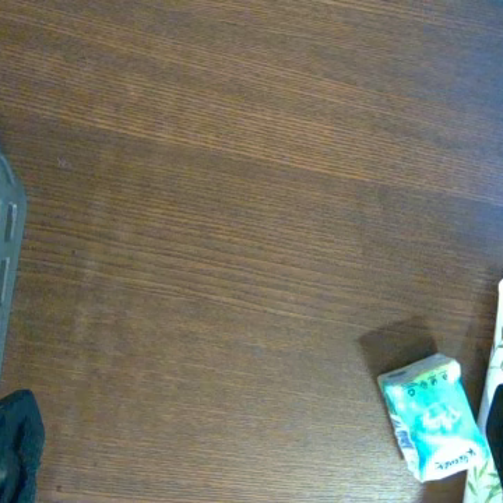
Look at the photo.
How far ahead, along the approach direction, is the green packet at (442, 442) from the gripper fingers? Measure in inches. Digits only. 5.6
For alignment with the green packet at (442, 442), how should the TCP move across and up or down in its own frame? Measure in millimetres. right: 115, then down: 171
